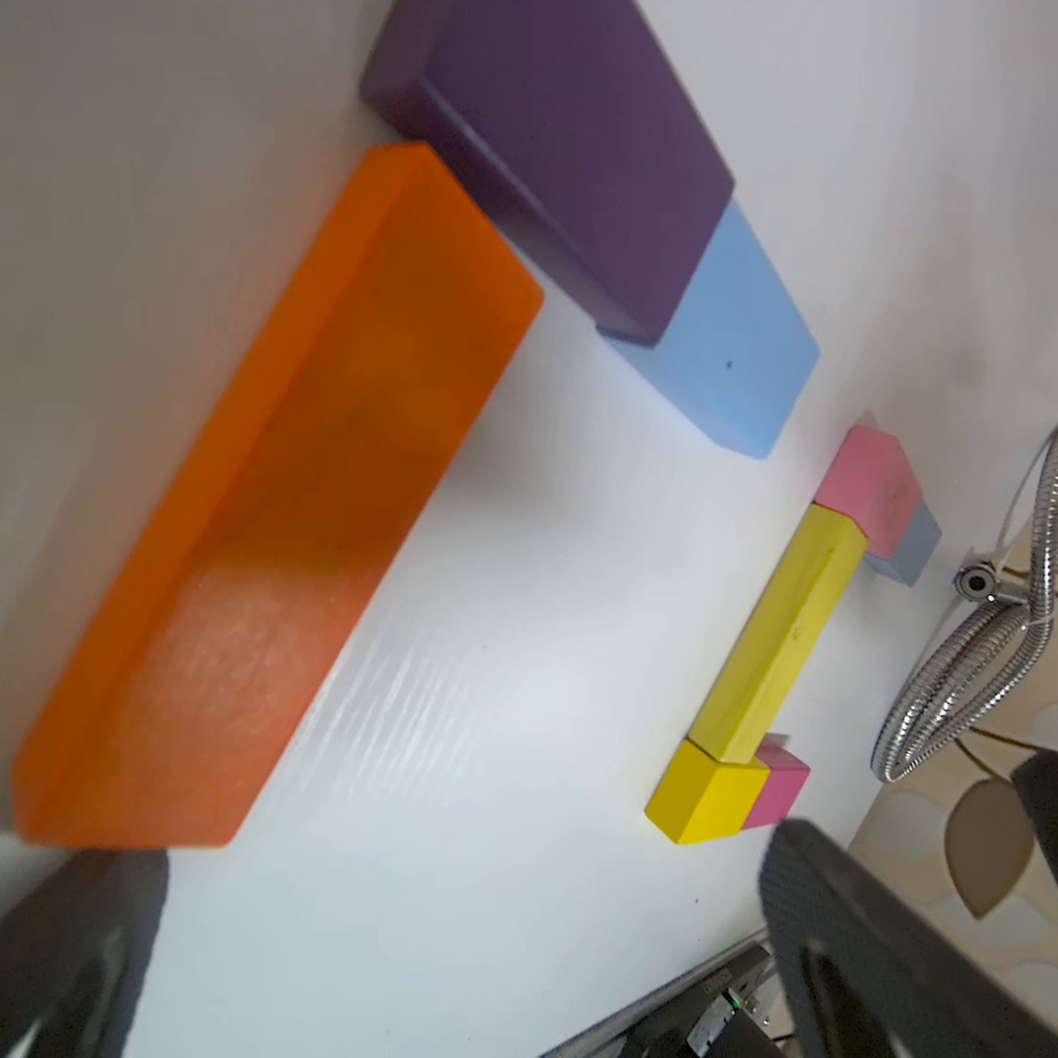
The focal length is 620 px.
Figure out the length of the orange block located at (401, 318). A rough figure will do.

9 cm.

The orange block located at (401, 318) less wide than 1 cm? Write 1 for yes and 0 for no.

0

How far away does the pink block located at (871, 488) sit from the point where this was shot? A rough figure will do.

21 cm.

